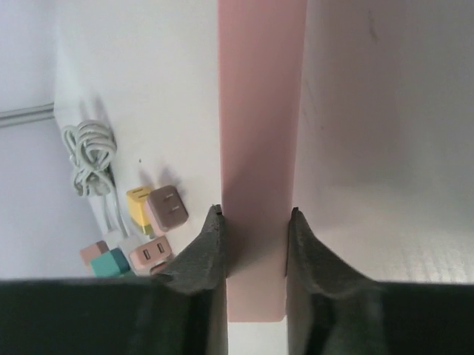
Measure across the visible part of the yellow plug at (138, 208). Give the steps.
True span ≈ 4.7 cm
Opposite edges: (138, 187), (139, 228)
Span in the image = √((139 - 138)² + (228 - 187)²) = 41 px
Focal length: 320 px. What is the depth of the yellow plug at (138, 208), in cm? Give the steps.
Depth = focal length · true span / span in the image = 320 · 4.7 / 41 = 36.7 cm
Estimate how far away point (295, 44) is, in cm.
9.7
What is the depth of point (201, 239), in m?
0.10
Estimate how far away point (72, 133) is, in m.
0.50
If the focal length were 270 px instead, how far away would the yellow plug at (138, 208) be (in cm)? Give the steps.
Depth = focal length · true span / span in the image = 270 · 4.7 / 41 = 31.0 cm
